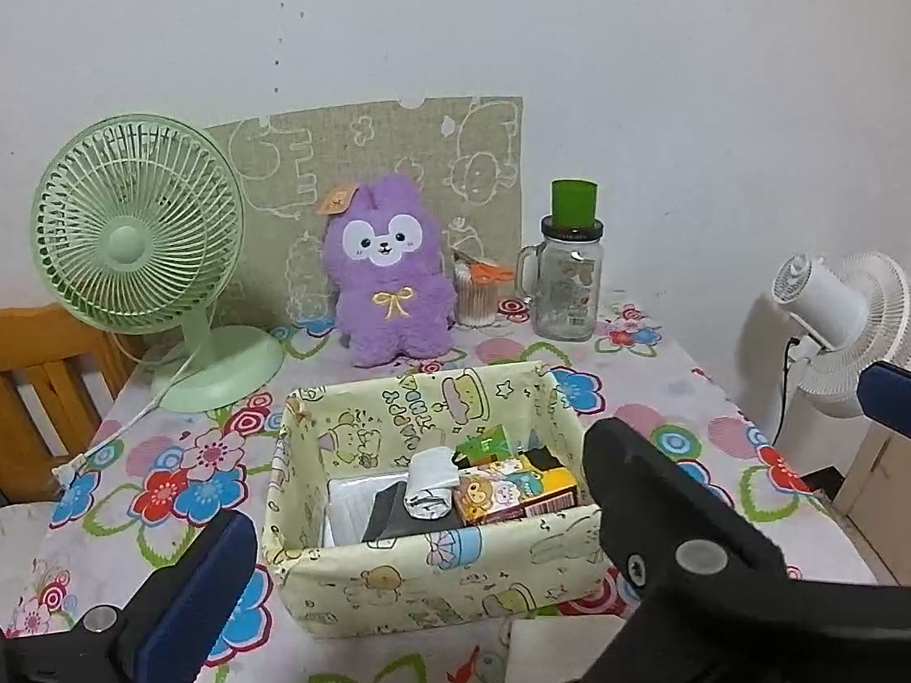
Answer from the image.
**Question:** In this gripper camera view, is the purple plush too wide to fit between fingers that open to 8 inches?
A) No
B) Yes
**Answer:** A

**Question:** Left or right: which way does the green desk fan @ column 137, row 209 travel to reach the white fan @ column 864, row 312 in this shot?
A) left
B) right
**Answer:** B

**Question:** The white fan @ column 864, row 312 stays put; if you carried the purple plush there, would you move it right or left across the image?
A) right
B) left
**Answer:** A

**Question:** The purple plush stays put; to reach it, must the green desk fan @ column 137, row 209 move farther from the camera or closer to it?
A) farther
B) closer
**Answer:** A

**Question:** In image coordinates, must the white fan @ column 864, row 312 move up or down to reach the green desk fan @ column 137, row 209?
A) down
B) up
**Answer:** B

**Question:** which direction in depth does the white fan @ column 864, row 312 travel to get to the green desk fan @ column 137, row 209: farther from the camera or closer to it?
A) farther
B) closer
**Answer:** B

